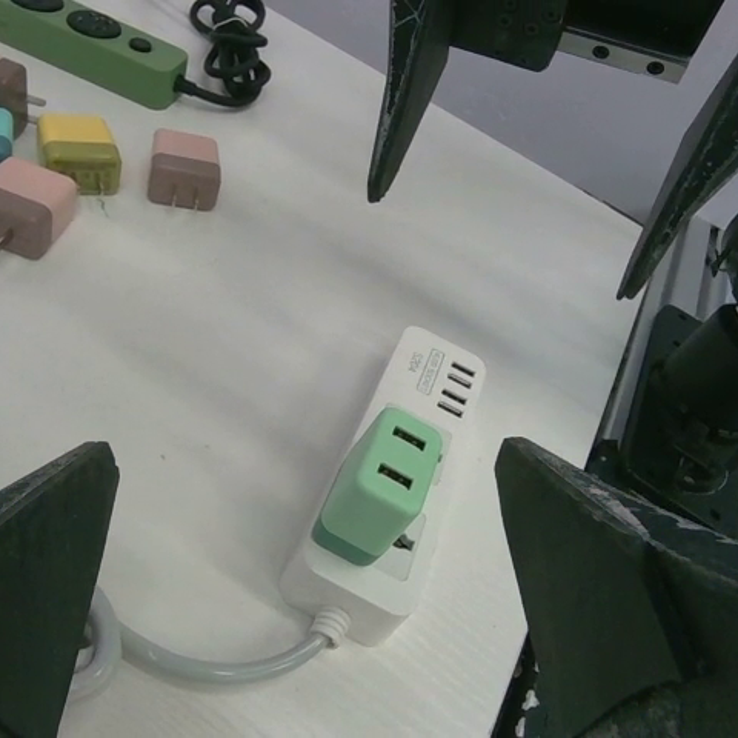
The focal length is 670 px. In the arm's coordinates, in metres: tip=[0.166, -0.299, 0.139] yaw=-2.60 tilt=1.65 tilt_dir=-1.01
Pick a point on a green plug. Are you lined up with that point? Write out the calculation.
Green plug: pixel (374, 503)
Where the gripper would land if it went straight down: (209, 661)
Error right in the image ≈ 0.041 m
Error up in the image ≈ 0.030 m
Image right, in the arm's axes = (cos(yaw), sin(yaw)) = (cos(-2.60), sin(-2.60)) = (-0.857, -0.516)
Image up, in the arm's axes = (-sin(yaw), cos(yaw)) = (0.516, -0.857)
Move = error right × image right + error up × image up = 0.041 × (-0.857, -0.516) + 0.030 × (0.516, -0.857) = (-0.020, -0.047) m
New position = tip + move = (0.166, -0.299) + (-0.020, -0.047) = (0.146, -0.346) m
Distance to move = √((-0.020)² + (-0.047)²) = 0.051 m
Lined up (within 0.02 m)? 0.051 ≥ 0.02, so no
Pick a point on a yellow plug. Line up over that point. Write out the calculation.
Yellow plug: pixel (76, 142)
Where the gripper would land if it went straight down: (209, 661)
Error right in the image ≈ -0.107 m
Error up in the image ≈ 0.262 m
Image right, in the arm's axes = (cos(yaw), sin(yaw)) = (cos(-2.60), sin(-2.60)) = (-0.857, -0.516)
Image up, in the arm's axes = (-sin(yaw), cos(yaw)) = (0.516, -0.857)
Move = error right × image right + error up × image up = -0.107 × (-0.857, -0.516) + 0.262 × (0.516, -0.857) = (0.227, -0.169) m
New position = tip + move = (0.166, -0.299) + (0.227, -0.169) = (0.393, -0.468) m
Distance to move = √(0.227² + (-0.169)²) = 0.283 m
Lined up before the move (within 0.02 m)? 0.283 ≥ 0.02, so no
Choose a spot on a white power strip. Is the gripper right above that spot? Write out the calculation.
White power strip: pixel (432, 377)
Where the gripper would land if it went straight down: (209, 661)
Error right in the image ≈ 0.093 m
Error up in the image ≈ 0.137 m
Image right, in the arm's axes = (cos(yaw), sin(yaw)) = (cos(-2.60), sin(-2.60)) = (-0.857, -0.516)
Image up, in the arm's axes = (-sin(yaw), cos(yaw)) = (0.516, -0.857)
Move = error right × image right + error up × image up = 0.093 × (-0.857, -0.516) + 0.137 × (0.516, -0.857) = (-0.009, -0.165) m
New position = tip + move = (0.166, -0.299) + (-0.009, -0.165) = (0.157, -0.464) m
Distance to move = √((-0.009)² + (-0.165)²) = 0.165 m
Lined up (within 0.02 m)? 0.165 ≥ 0.02, so no
